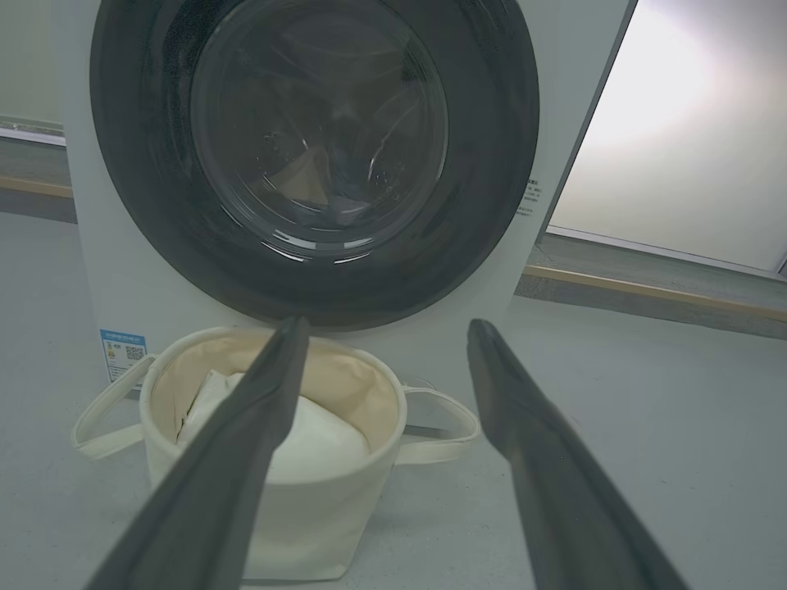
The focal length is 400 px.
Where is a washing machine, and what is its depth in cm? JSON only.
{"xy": [343, 195], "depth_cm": 62.6}
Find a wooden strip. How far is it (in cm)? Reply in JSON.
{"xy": [4, 181], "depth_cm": 111.6}
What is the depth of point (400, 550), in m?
0.548
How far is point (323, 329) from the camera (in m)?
0.552
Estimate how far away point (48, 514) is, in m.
0.494
